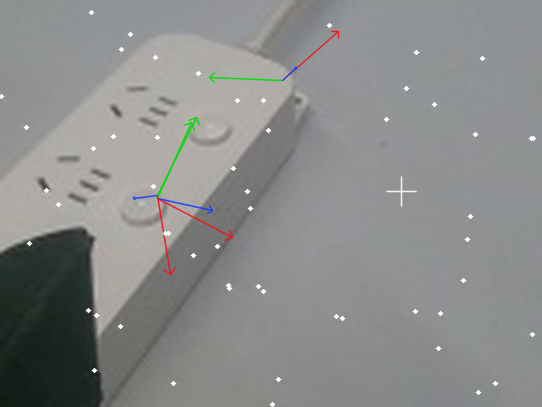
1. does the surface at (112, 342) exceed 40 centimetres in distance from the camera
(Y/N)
N
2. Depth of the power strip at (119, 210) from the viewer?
25.0 centimetres
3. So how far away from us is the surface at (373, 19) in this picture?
37.5 centimetres
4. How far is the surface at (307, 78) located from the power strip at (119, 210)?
13.0 centimetres
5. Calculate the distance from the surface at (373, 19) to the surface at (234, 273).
16.7 centimetres
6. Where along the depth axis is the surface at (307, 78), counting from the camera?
34.5 centimetres
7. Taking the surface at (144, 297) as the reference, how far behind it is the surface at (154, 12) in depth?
14.5 centimetres
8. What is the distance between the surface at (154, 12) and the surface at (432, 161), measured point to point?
16.2 centimetres
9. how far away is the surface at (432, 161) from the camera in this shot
31.0 centimetres
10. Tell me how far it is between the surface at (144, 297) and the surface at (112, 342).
1.7 centimetres
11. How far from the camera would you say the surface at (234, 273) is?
27.3 centimetres
